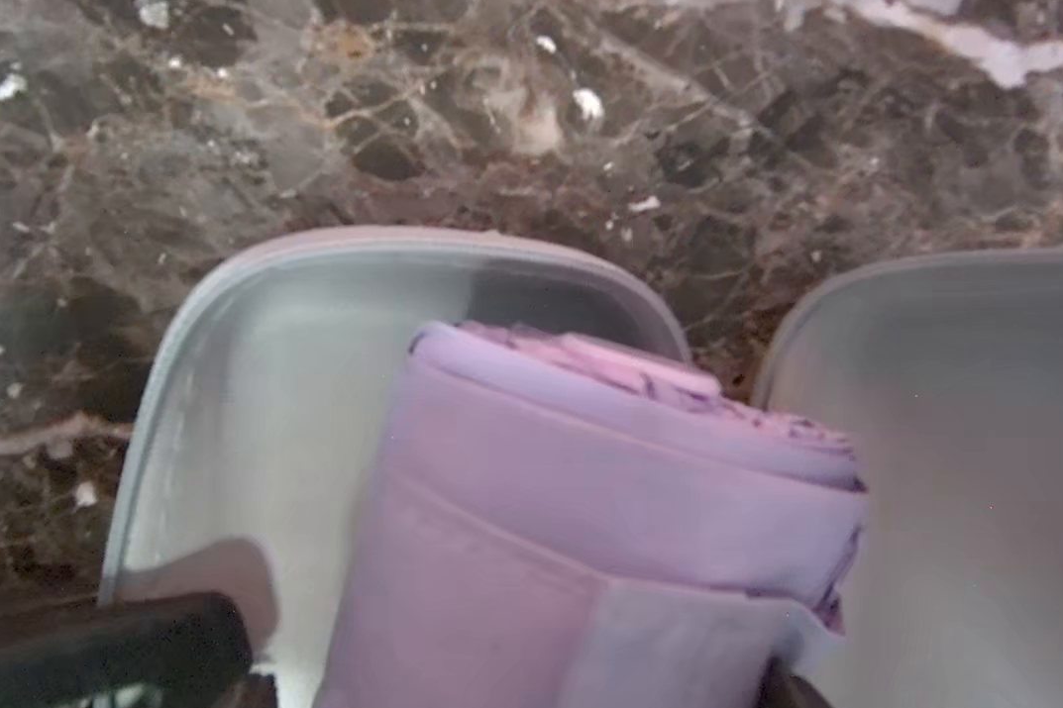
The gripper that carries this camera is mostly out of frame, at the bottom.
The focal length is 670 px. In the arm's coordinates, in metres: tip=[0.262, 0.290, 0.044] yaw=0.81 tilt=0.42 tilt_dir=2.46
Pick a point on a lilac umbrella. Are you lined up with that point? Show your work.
Lilac umbrella: at (589, 656)
Where the gripper would land: (515, 700)
Gap right in the picture: about 0.009 m
Gap up in the picture: about 0.017 m
Picture right, in the arm's axes = (cos(yaw), sin(yaw)) = (cos(0.81), sin(0.81)) = (0.689, 0.724)
Picture up, in the arm's axes = (-sin(yaw), cos(yaw)) = (-0.724, 0.689)
Move = gap right * picture right + gap up * picture up = 0.009 * (0.689, 0.724) + 0.017 * (-0.724, 0.689) = (-0.006, 0.018) m
Goal = tip + move = (0.262, 0.290) + (-0.006, 0.018) = (0.256, 0.308) m
Length of the move = sqrt((-0.006)^2 + 0.018^2) = 0.019 m
Lined up (within 0.02 m)? 0.019 < 0.02, so yes
